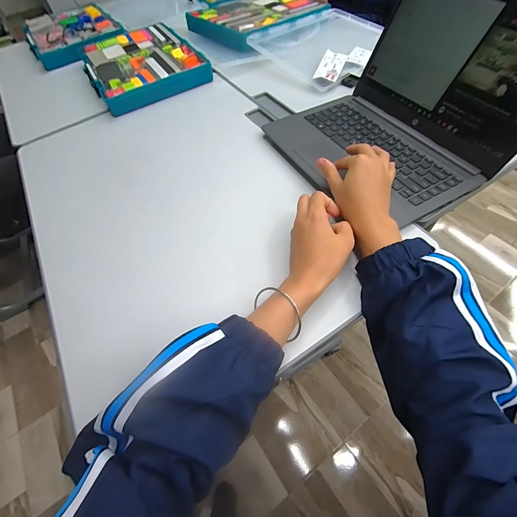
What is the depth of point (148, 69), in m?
0.675
